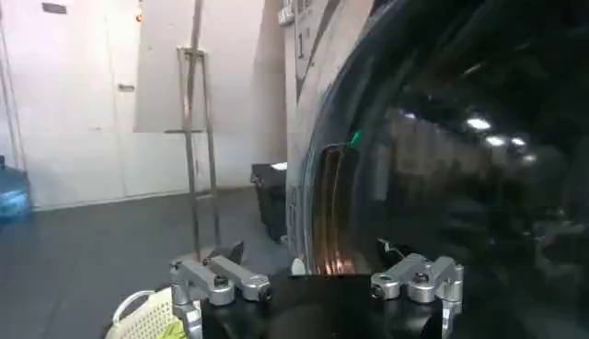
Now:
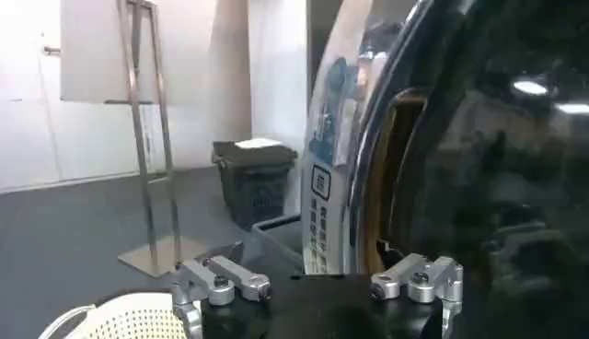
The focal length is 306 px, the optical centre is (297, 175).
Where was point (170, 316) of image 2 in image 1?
hidden
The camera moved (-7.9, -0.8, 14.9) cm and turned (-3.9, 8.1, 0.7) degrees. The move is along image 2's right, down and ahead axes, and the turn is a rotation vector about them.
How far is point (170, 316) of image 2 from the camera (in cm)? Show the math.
Same point in image 1: hidden, so can't triangulate
Depth ≈ 69.0 cm
